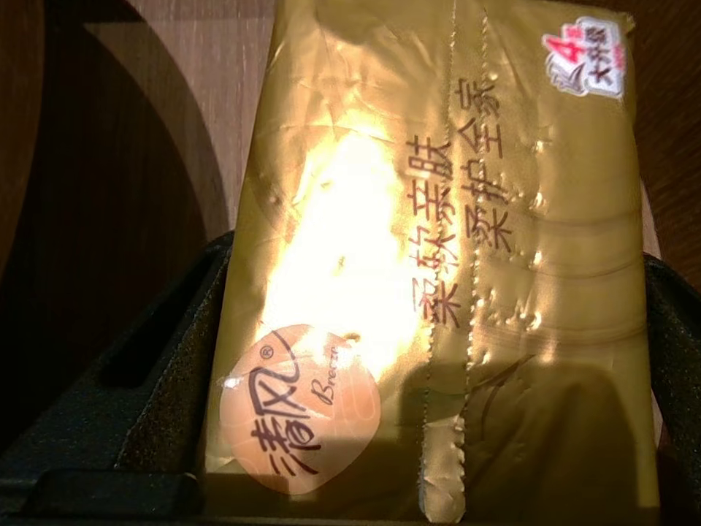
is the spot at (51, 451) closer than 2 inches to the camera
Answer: no
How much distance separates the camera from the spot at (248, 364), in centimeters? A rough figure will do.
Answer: 7
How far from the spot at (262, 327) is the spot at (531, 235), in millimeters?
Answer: 47
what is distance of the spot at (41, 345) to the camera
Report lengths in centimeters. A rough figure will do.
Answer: 17
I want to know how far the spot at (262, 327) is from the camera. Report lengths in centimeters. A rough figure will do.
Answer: 8
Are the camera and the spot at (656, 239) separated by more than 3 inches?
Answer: yes
